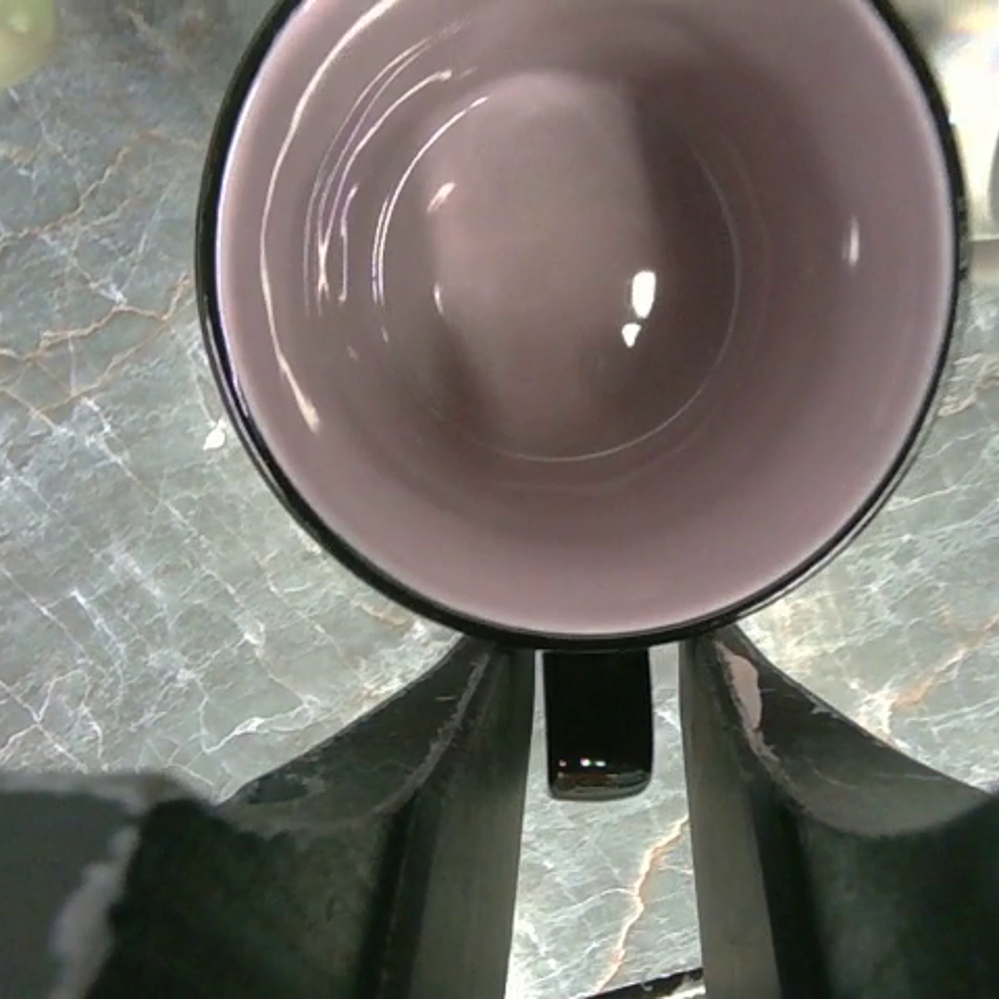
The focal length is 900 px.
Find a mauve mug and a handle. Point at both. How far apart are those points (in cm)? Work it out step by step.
Mauve mug: pixel (579, 227), depth ≈ 13.8 cm
Handle: pixel (592, 681), depth ≈ 12.4 cm
Gap across the image ≈ 6.7 cm
Depth gap = 13.8 − 12.4 = 1.4 cm
Straight-line distance = √(gap across the image² + depth gap²) = √(6.7² + 1.4²) = 6.8 cm
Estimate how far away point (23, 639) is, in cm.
18.9
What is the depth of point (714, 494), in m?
0.122
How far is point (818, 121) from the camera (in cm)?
11.2
